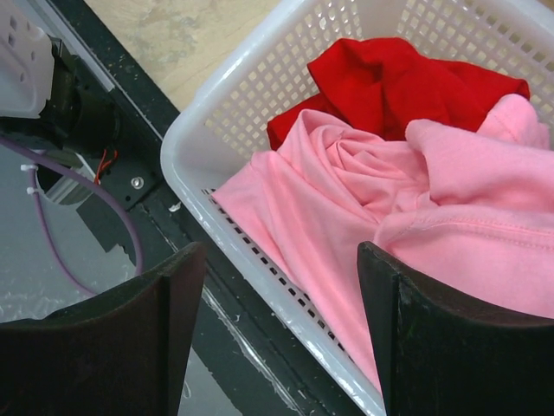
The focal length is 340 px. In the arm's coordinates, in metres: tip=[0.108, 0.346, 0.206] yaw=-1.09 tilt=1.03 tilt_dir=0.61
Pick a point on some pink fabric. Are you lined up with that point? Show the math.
Pink fabric: at (456, 201)
Going straight down, the gripper lands at: (310, 250)
Error right in the image ~ 0.090 m
Error up in the image ~ 0.028 m
Image right, in the arm's axes = (cos(yaw), sin(yaw)) = (cos(-1.09), sin(-1.09)) = (0.462, -0.887)
Image up, in the arm's axes = (-sin(yaw), cos(yaw)) = (0.887, 0.462)
Move = error right * image right + error up * image up = 0.090 * (0.462, -0.887) + 0.028 * (0.887, 0.462) = (0.066, -0.067) m
Target = tip + move = (0.108, 0.346) + (0.066, -0.067) = (0.174, 0.279) m
Length of the move = sqrt(0.066**2 + (-0.067)**2) = 0.094 m
Lined up (within 0.02 m)? 0.094 >= 0.02, so no
